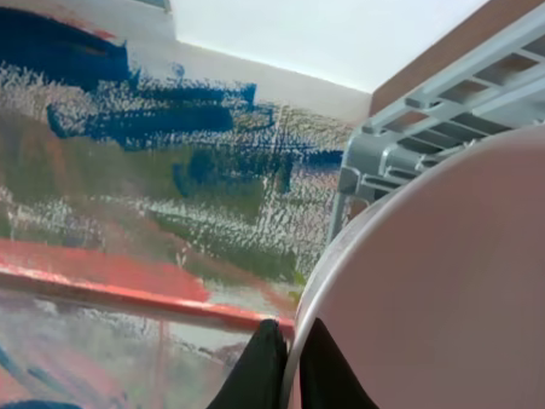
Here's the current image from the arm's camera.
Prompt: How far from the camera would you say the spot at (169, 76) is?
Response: 641 millimeters

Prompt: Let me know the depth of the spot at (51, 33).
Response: 614 millimeters

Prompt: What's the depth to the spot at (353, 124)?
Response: 686 millimeters

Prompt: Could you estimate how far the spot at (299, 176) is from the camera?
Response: 668 millimeters

